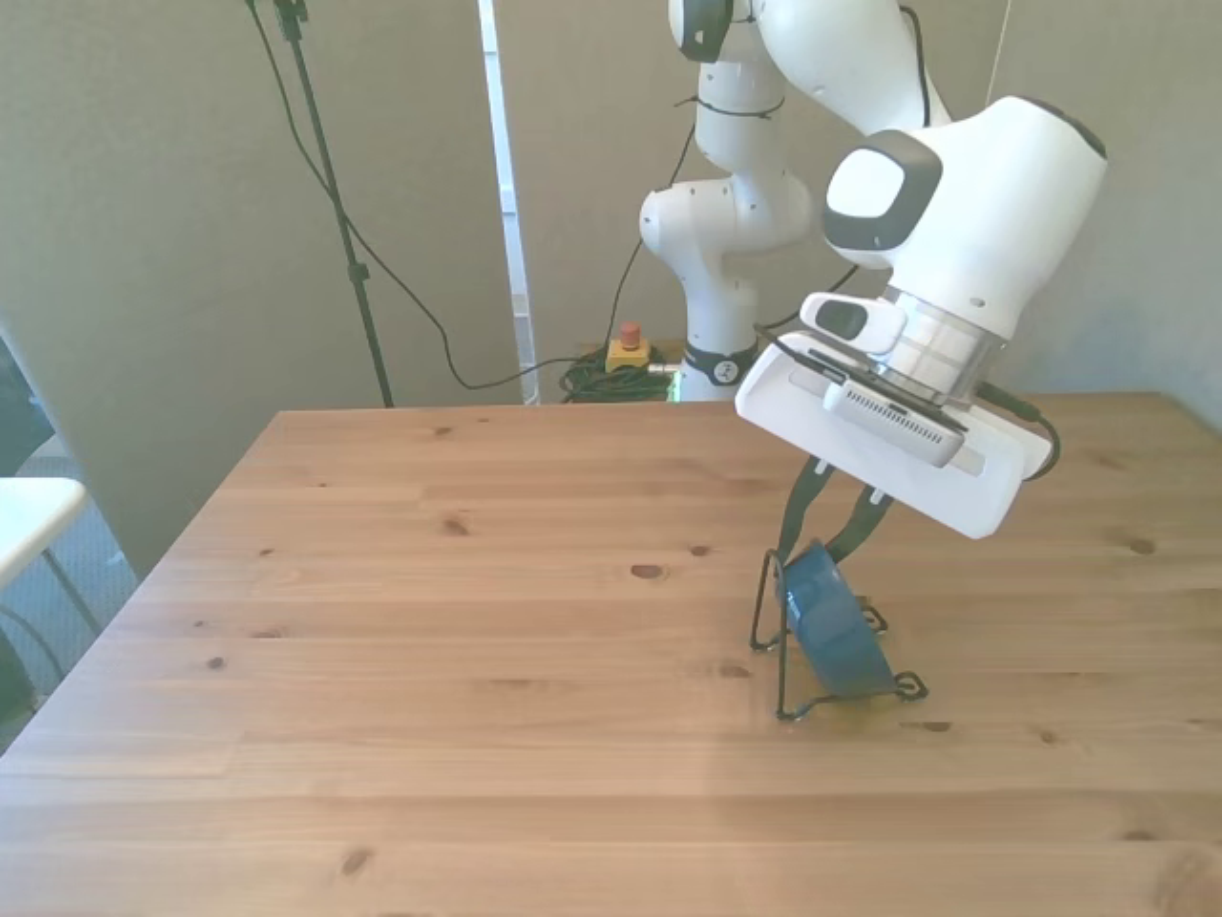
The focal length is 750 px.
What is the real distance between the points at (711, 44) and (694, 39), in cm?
1.9
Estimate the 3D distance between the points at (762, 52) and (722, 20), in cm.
7.0
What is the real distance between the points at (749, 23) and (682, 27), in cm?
7.0
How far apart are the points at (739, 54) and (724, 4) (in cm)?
6.9
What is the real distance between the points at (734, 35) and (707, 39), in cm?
2.8
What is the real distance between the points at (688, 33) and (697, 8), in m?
0.028
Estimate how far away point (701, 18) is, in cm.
75.5
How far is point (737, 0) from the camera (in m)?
0.742
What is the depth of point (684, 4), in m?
0.763
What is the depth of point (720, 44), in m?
0.779
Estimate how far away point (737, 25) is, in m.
0.762
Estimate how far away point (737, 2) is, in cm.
74.4
